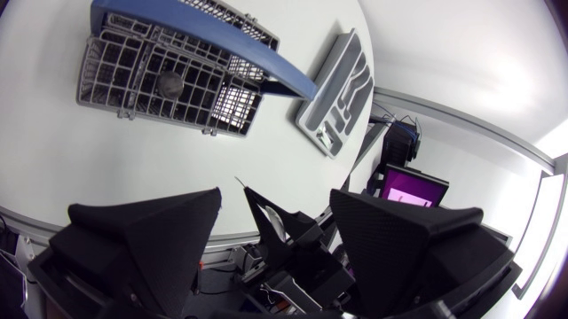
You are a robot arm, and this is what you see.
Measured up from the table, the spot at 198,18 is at 8.6 in.
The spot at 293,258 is 9.8 in above the table.
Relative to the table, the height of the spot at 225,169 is 0.0 in.
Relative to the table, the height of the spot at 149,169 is 0.0 in.
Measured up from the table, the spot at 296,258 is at 9.9 in.
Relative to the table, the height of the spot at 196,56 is 4.7 in.
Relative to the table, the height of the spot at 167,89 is 5.4 in.
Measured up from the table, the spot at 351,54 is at 1.2 in.
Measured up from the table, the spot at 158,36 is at 4.8 in.
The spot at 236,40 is 8.6 in above the table.
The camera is 12.9 in above the table.
